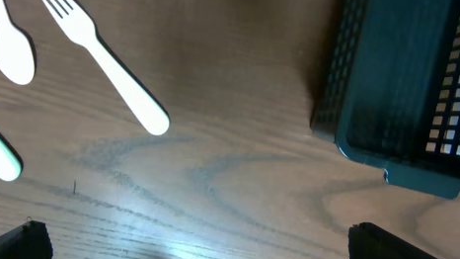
Prompt: left or right of the jaws: the black basket seen at (411, 112)
Answer in a sentence.
Response: For alignment with the black basket seen at (411, 112), the direction of travel is right.

Prompt: How much more must the gripper move forward for its fingers to be level with the spoon seen at (13, 56) in m? Answer in a sentence.
Response: The fingertips would draw even with the spoon seen at (13, 56) after a forward move of 0.216 m.

Prompt: Test item: indicate whether the spoon seen at (13, 56) is located left or right of the gripper. Answer in a sentence.
Response: To reach the spoon seen at (13, 56), the hand has to go left.

Prompt: how far the fork seen at (75, 22) from gripper fingers
Use m. Answer in a sentence.
Response: The fork seen at (75, 22) is located 0.258 m from the end effector's fingertips.

